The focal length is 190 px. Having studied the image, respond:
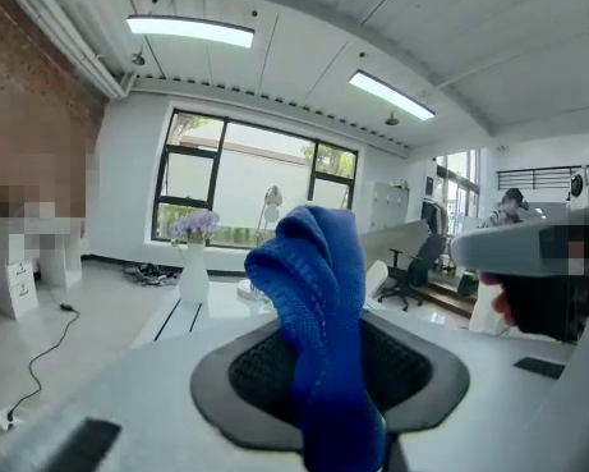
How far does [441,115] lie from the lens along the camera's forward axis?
80.14 inches

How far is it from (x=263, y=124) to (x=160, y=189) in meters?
2.05

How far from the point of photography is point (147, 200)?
2.62m

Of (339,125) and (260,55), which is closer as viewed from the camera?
(260,55)

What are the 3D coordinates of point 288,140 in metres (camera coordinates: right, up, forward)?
(-0.154, 1.749, 3.281)

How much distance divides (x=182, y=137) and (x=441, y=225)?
5.56m

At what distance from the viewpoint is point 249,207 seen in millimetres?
3286

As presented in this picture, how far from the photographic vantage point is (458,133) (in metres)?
2.34

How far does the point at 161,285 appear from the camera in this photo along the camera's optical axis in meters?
2.25

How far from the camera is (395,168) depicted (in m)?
3.65

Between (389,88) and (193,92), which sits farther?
(193,92)

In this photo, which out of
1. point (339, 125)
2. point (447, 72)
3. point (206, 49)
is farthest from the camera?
point (339, 125)

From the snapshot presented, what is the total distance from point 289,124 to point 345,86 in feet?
3.95

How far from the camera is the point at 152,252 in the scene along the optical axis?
105.26 inches

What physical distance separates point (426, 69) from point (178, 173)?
146.93 inches

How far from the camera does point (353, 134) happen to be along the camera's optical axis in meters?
3.18

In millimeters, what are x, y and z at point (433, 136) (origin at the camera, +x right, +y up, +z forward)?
(2577, 1849, 2725)
